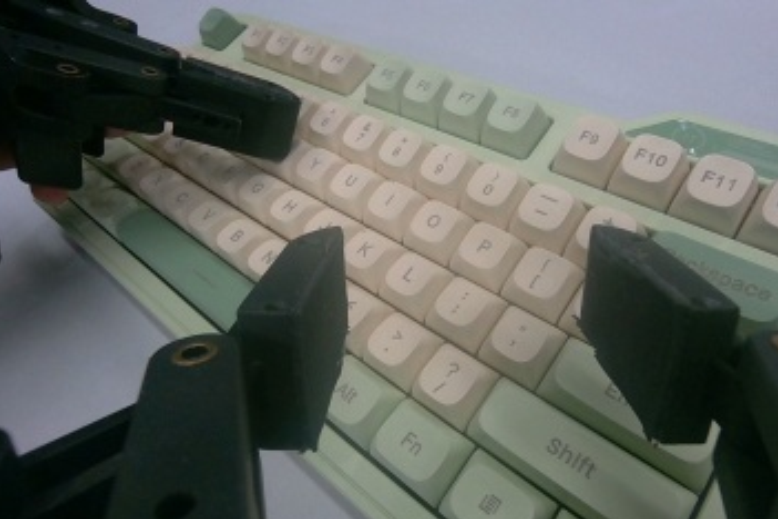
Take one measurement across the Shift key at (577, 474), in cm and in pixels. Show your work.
Actual size ≈ 1.7 cm
Edge pixels: (561, 501), (601, 437)
Size in pixels = √((601 − 561)² + (501 − 437)²) = 75 px
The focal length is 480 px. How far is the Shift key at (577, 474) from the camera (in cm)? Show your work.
Distance from the camera = focal length × actual size / size in pixels = 480 × 1.7 / 75 = 10.9 cm
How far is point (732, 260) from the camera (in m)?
0.12
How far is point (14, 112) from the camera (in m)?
0.14
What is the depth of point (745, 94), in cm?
19.3
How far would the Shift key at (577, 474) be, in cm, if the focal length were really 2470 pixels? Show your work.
Distance from the camera = focal length × actual size / size in pixels = 2470 × 1.7 / 75 = 56.0 cm
